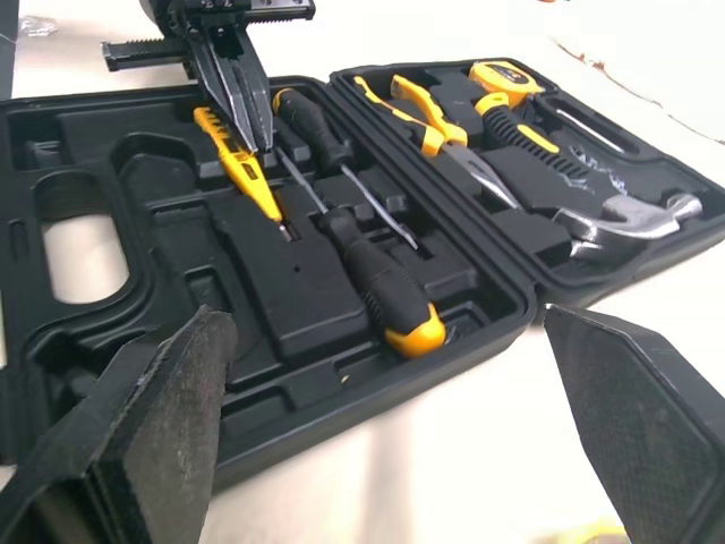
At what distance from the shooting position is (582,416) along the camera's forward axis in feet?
0.279

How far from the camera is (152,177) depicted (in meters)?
0.234

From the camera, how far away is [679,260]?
0.244m

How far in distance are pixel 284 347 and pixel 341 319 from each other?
0.026 m

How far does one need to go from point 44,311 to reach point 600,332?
0.166 metres

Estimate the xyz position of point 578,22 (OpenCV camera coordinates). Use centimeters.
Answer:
(25.1, -29.3, 51.2)

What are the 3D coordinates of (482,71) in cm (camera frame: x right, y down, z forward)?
(9.4, -15.8, 34.7)

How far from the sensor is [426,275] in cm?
20.0

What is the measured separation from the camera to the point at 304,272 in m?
0.190

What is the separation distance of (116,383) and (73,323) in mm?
104

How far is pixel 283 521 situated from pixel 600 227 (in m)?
0.205

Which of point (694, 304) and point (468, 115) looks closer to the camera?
point (694, 304)

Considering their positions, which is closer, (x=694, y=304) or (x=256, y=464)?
(x=256, y=464)

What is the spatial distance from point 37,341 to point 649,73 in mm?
554

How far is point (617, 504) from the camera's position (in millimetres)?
74

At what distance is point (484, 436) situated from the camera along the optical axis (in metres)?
0.170

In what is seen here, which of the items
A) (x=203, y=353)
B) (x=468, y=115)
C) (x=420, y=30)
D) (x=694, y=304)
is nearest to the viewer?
(x=203, y=353)

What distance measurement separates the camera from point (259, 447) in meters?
0.129

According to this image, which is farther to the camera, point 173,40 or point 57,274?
point 173,40

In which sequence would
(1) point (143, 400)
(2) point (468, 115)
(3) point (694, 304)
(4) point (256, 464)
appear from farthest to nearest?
(2) point (468, 115)
(3) point (694, 304)
(4) point (256, 464)
(1) point (143, 400)

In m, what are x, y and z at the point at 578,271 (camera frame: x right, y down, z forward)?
(0.109, -0.001, 0.224)

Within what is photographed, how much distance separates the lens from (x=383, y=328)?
18.0 centimetres

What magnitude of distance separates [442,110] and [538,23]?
0.391 meters
